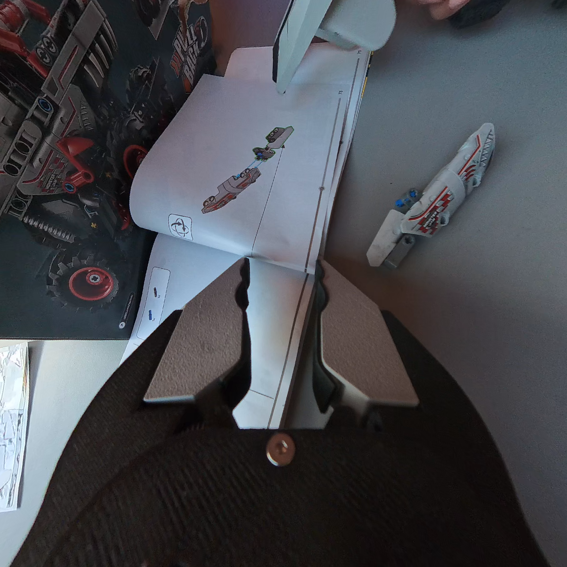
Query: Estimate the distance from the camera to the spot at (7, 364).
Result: 19.8 cm
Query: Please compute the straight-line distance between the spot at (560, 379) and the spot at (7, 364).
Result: 38.0 cm
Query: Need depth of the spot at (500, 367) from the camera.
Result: 13.0 cm
